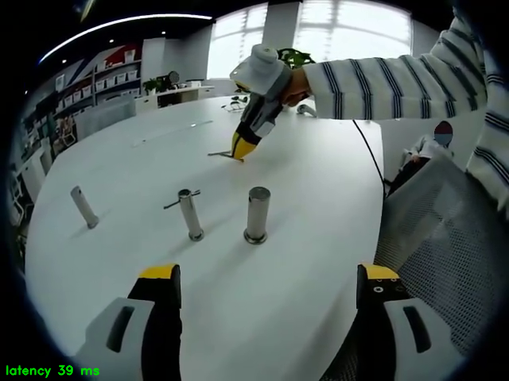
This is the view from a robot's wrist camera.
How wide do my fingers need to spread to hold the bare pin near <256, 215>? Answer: approx. 1.8 centimeters
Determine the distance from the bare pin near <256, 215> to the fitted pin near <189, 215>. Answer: approx. 6.6 centimeters
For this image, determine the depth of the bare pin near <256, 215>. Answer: approx. 15.8 centimeters
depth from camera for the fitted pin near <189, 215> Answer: approx. 15.2 centimeters
